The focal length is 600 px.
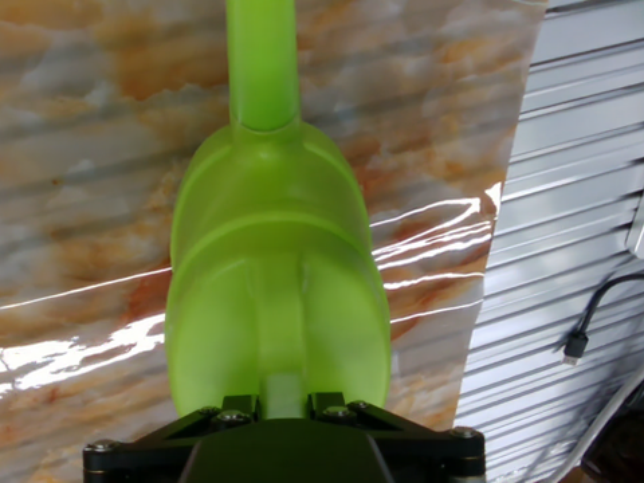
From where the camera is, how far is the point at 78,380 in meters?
0.494

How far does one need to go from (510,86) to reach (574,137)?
0.099 metres

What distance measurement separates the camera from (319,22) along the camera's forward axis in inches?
15.19

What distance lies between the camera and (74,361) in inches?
18.90

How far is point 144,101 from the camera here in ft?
1.228

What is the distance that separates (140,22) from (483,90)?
256mm

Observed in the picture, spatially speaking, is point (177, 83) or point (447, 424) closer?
point (177, 83)

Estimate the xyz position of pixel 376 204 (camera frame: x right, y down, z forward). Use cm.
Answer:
(4.4, -3.0, 49.5)

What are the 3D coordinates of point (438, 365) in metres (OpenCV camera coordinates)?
(0.127, 0.136, 0.673)

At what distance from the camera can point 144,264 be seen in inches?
17.64

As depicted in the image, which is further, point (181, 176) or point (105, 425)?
point (105, 425)

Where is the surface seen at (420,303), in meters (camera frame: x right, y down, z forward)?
(0.096, 0.061, 0.595)

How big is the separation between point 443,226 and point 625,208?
21.2 centimetres

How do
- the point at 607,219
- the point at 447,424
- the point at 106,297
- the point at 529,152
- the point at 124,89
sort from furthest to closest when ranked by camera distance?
the point at 447,424 > the point at 607,219 > the point at 529,152 > the point at 106,297 > the point at 124,89

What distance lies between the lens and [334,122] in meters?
0.434

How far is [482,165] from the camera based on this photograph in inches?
20.20

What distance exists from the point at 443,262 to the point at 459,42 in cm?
21.0

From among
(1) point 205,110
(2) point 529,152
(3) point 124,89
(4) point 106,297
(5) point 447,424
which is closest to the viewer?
(3) point 124,89

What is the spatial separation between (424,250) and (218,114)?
23.9 centimetres

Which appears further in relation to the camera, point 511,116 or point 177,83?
point 511,116

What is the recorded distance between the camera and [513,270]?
0.617 meters

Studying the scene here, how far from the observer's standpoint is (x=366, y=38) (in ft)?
1.327

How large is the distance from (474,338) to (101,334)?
0.392m
